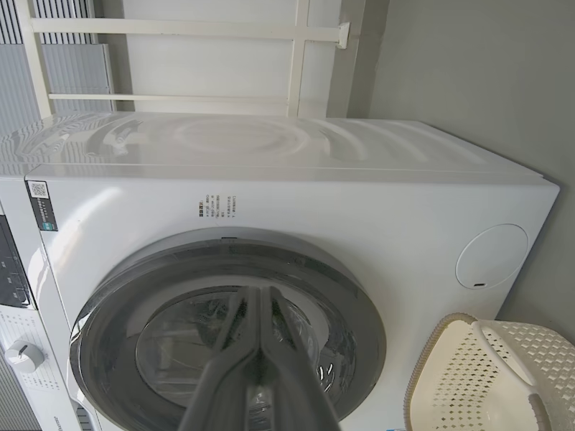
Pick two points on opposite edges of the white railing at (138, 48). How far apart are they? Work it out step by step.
True span ≈ 78.3 cm
Opposite edges: (25, 48), (304, 48)
Span in pixels = 304 - 25 = 279 px
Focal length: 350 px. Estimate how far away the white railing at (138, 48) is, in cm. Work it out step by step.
Distance = focal length · true span / span in pixels = 350 · 78.3 / 279 = 98.2 cm
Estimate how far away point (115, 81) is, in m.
1.107
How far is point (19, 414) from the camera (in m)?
1.798
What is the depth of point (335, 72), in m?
1.126
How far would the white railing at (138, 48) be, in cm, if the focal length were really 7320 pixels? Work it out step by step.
Distance = focal length · true span / span in pixels = 7320 · 78.3 / 279 = 2054.3 cm
